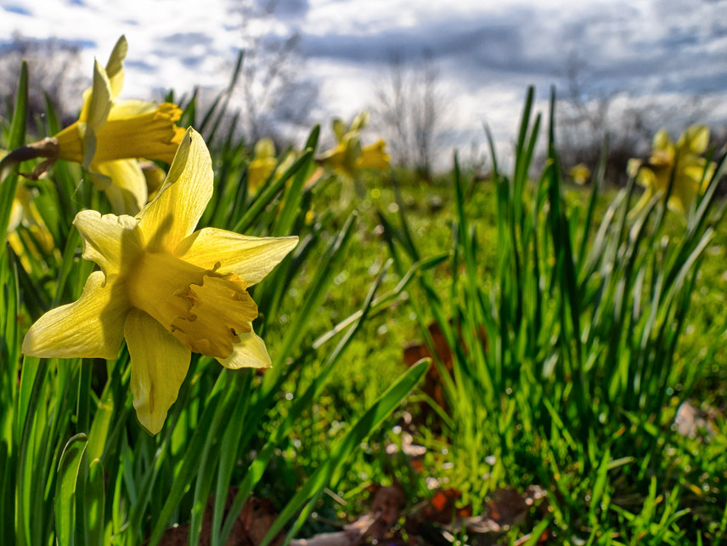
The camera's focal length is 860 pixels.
What's the z-distance of the yellow petal near <234, 253> from the camera? Tell me briefly. Answer: 24.8 cm or so.
